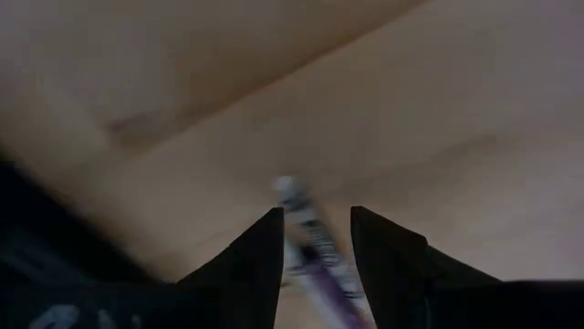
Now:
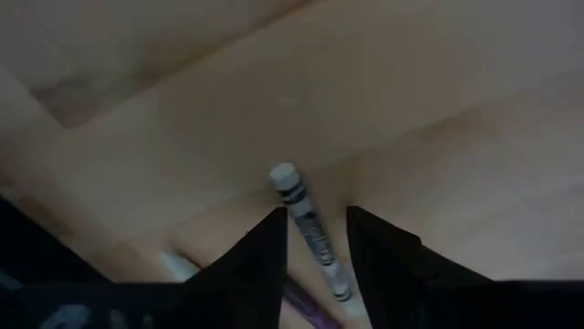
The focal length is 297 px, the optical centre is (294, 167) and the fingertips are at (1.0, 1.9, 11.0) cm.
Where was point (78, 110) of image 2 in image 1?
[143, 140]
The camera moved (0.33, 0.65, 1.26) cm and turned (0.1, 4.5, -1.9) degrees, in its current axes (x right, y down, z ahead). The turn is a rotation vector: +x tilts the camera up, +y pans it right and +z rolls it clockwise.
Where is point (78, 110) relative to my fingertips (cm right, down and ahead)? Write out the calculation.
Match in image 1: (143, 140)
Lens distortion: small
Without the rotation = (143, 140) rotated by (-0.1, -4.5, 1.9) degrees = (113, 134)
Disparity in x = 113 - 78 = 35 px
Pixels from centre = 113 - 294 = -181 px
Depth = (focal length * move right - pixels from centre * move ahead) / disparity = (297 * 0.33 - (-181) * 1.26) / 35 = (98.01 - (-228.06)) / 35 = 326.07 / 35 = 9.3 cm
Right of the camera = (x - centre x) * depth / focal length = (78 - 294) * 9.3 / 297 = -6.8 cm
Down from the camera = (y - centre y) * depth / focal length = (110 - 167) * 9.3 / 297 = -1.8 cm
Offset = (right, down, depth) - fingertips = (-6.8, -1.8, 9.3) - (1.0, 1.9, 11.0) = (-7.8, -3.7, -1.7) cm
Would the fingertips close on that exact spot? no
